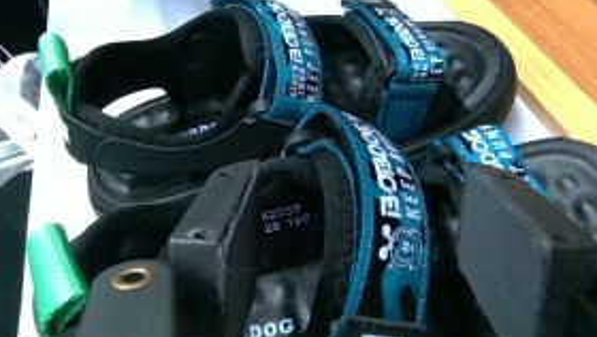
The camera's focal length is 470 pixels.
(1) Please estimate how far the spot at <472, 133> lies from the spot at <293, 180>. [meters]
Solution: about 0.06 meters
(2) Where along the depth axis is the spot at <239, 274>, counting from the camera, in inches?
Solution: about 3 inches
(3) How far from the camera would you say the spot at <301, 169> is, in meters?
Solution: about 0.10 meters
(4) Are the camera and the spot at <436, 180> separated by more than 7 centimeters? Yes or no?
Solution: yes
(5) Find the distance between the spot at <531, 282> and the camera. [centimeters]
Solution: about 7 centimeters
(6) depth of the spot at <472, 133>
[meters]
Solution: about 0.13 meters
